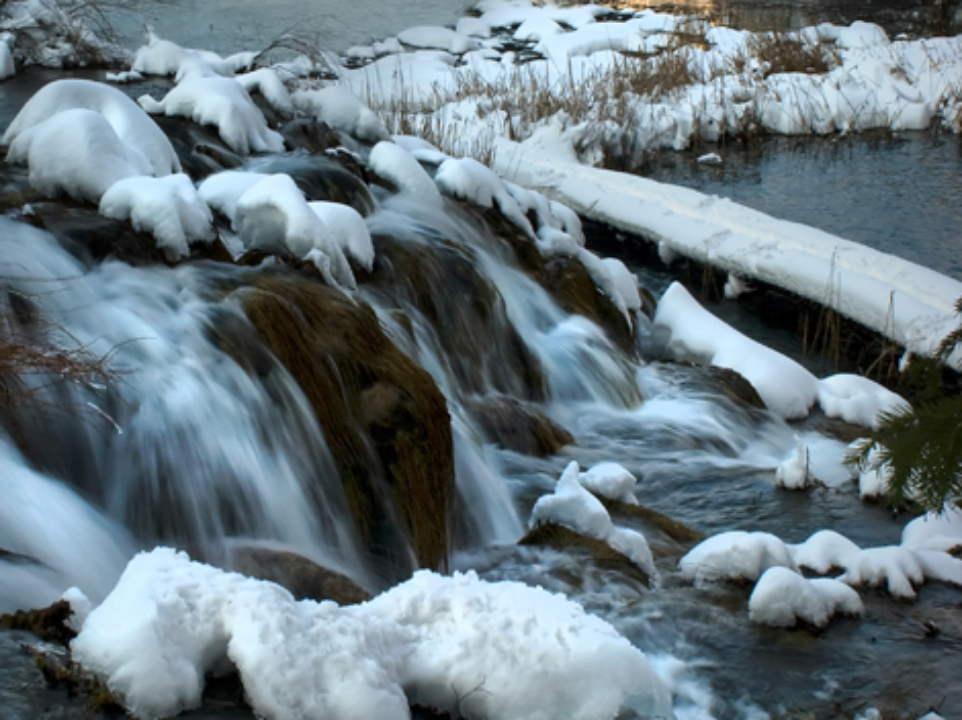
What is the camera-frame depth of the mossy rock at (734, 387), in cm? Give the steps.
Opposite edges: (712, 365), (766, 410)
True size parallel to the image plane ≈ 45.1 cm
Apparent size = √((766 - 712)² + (410 - 365)²) = 70 px
Focal length ≈ 1190 px
Distance = focal length · true size / apparent size = 1190 · 45.1 / 70 = 766.7 cm
